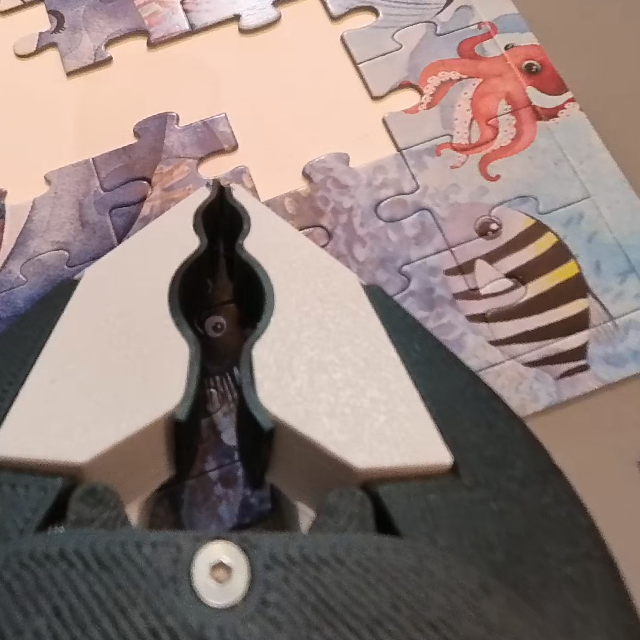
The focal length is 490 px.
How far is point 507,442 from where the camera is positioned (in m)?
0.077

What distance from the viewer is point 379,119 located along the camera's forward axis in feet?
0.525

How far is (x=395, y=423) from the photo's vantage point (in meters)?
0.076

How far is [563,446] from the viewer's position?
15.7 centimetres

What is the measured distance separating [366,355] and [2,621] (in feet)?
0.188

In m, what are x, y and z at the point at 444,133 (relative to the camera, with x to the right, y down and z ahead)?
(0.038, -0.062, 0.162)

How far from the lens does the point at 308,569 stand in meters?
0.056

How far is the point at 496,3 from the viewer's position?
0.170m

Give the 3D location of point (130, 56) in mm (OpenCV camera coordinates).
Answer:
(-66, -92, 149)

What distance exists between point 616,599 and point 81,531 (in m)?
0.058

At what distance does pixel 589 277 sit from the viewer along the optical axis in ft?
0.536

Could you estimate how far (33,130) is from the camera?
0.466 ft

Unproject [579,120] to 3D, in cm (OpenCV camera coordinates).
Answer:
(8.1, -6.7, 16.9)

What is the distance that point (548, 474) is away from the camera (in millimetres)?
75
